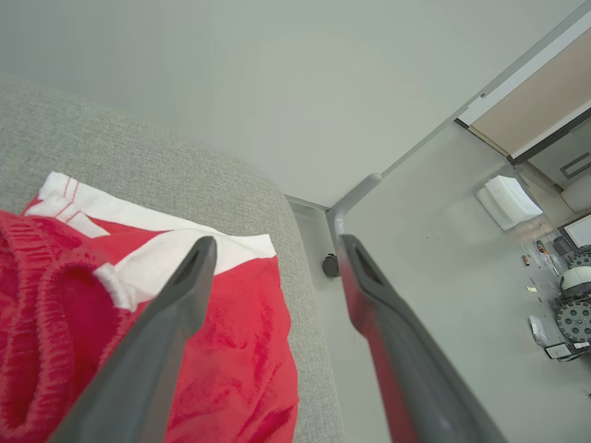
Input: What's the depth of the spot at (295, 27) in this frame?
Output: 48.0cm.
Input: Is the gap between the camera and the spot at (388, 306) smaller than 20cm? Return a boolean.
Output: True
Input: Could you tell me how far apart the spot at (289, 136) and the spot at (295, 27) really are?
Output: 21.9cm.
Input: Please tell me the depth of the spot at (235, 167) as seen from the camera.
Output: 30.5cm.
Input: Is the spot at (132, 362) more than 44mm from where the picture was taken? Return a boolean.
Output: True
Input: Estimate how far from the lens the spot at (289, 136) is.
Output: 65.9cm.
